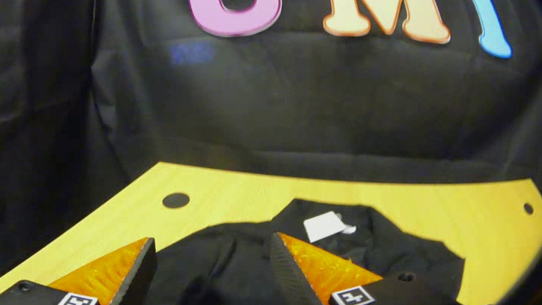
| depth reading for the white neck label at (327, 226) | 366 millimeters. |
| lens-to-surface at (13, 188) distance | 435 millimeters. |
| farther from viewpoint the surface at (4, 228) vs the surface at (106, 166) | The surface at (106, 166). |
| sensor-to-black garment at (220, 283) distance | 238 millimeters. |
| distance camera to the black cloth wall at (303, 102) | 642 millimeters. |
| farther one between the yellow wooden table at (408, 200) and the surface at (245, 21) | The surface at (245, 21). |
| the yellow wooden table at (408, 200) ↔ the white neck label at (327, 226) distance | 192 millimeters. |
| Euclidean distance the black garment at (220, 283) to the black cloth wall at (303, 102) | 529 millimeters. |
